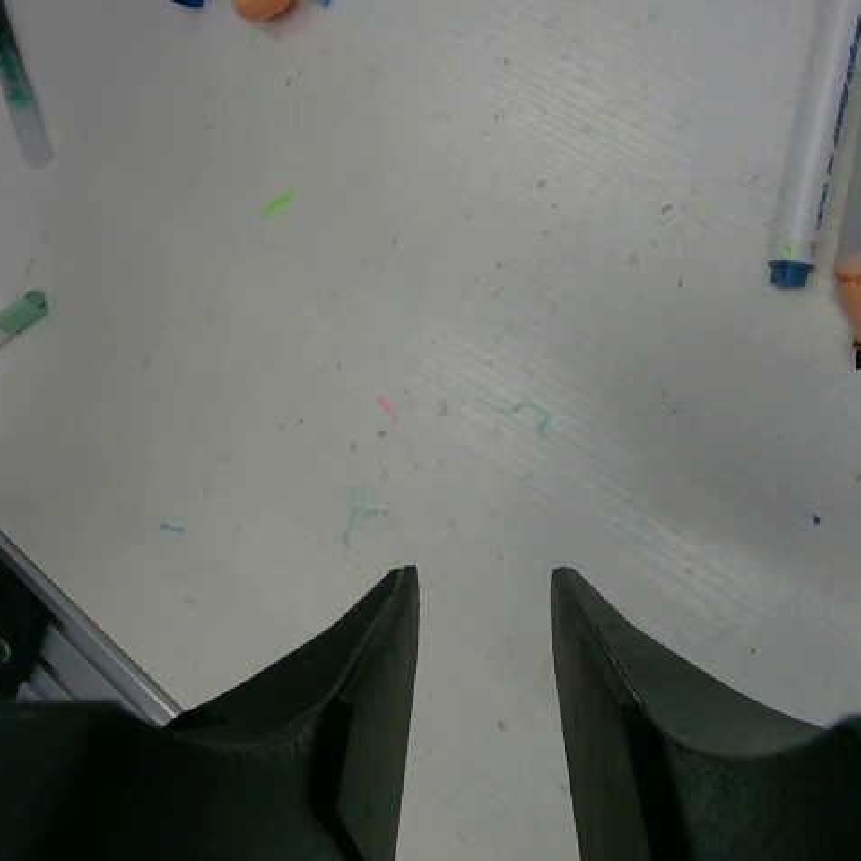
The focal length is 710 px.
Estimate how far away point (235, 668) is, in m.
0.333
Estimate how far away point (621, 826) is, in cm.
8.0
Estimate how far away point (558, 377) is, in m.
0.246
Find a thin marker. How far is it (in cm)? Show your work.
Location: (840, 31)
Edges: (794, 137), (838, 146)
Size in the image = √((838 − 794)² + (146 − 137)²) = 45 px
Actual size ≈ 1.2 cm
Depth = focal length × actual size ÷ size in the image = 710 × 1.2 ÷ 45 = 18.9 cm
